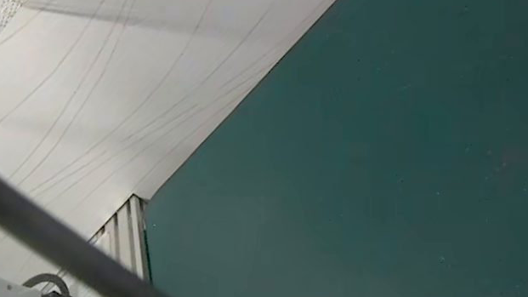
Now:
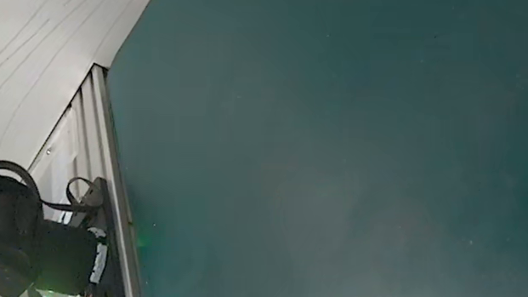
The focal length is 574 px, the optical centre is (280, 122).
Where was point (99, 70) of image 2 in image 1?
[136, 200]
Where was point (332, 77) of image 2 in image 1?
[365, 255]
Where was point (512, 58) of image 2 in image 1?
[512, 271]
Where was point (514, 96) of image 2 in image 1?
out of view
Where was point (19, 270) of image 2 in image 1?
out of view
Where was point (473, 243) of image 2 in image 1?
out of view
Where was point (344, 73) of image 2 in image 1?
[376, 254]
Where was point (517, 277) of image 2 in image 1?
out of view
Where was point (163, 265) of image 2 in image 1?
out of view
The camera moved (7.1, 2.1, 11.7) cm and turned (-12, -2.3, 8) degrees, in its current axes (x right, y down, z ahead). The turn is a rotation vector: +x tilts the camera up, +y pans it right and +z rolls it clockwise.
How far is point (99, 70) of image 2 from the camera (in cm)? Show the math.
In image 1: (136, 200)
Lens distortion: small
Corrected for the turn = (136, 200) rotated by (12, 2.3, -8) degrees = (165, 97)
Shift in x = 165 − 99 = 66 px
Pixels from centre = 165 − 280 = -115 px
Depth = (focal length × move right − pixels from centre × move ahead) / shift = (574 × 7.1 − (-115) × 11.7) / 66 = (4075.4 − (-1345.5)) / 66 = 5420.9 / 66 = 82.1 cm
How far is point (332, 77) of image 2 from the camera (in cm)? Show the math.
In image 1: (365, 255)
Lens distortion: small, but non-square pixels can throw off triangulation
Estimated depth ≈ 44.0 cm
